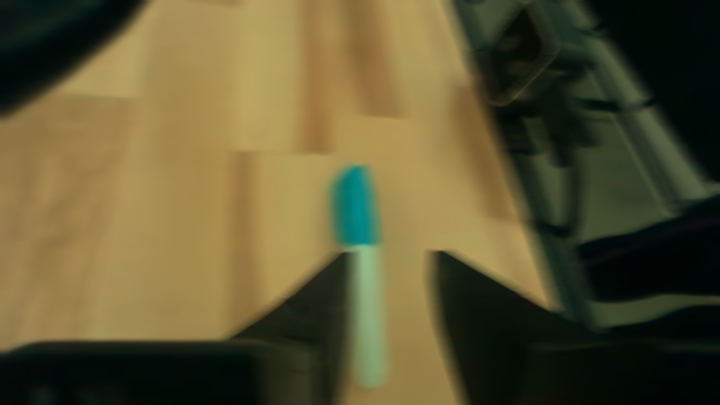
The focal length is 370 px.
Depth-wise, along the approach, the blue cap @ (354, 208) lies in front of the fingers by 1.8 inches.
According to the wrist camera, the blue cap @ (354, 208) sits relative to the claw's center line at 0.1 inches up.
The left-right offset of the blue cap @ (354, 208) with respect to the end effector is 0.5 inches left.
